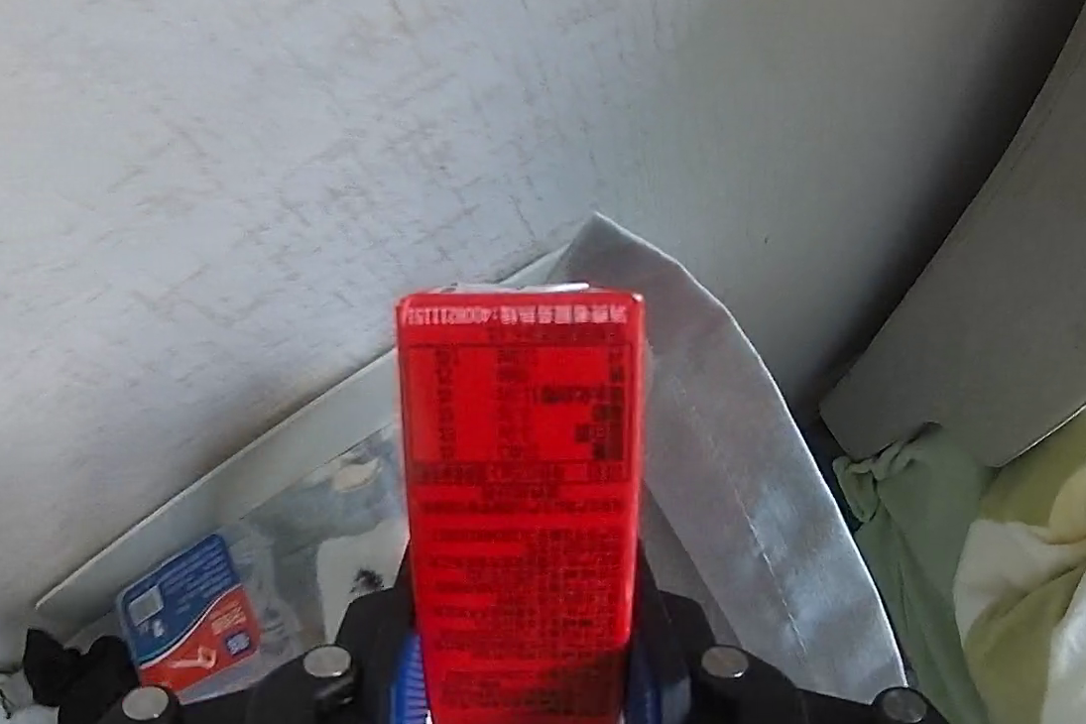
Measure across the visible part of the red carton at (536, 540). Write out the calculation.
True span ≈ 3.1 cm
Edges: (410, 544), (638, 537)
Span in the image = sqrt((638 - 410)^2 + (544 - 537)^2) = 228 px
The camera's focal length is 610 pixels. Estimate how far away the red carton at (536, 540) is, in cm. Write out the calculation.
Distance = focal length * true span / span in the image = 610 * 3.1 / 228 = 8.3 cm
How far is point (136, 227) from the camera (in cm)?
8.8
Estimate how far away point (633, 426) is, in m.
0.076
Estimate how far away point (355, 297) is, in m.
0.132
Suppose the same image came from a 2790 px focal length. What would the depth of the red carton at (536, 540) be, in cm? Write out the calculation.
Distance = focal length * true span / span in the image = 2790 * 3.1 / 228 = 37.9 cm
